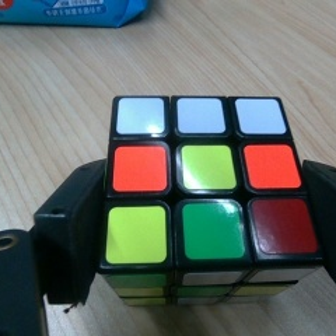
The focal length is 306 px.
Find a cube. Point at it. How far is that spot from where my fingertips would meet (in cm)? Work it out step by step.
Where the fingertips would meet: at (198, 185), depth ≈ 11.2 cm
Cube: at (207, 189), depth ≈ 7.3 cm
Ahead = object depth - fingertip depth = 7.3 - 11.2 = -3.9 cm
Right of the fingertips ≈ -0.1 cm
Down from the fingertips ≈ -0.1 cm
Straight-line distance = sqrt(ahead^2 + right^2 + down^2) = sqrt((-3.9)^2 + (-0.1)^2 + (-0.1)^2) = 3.9 cm
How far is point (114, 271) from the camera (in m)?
0.066
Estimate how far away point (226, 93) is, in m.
0.179
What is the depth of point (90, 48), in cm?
19.7
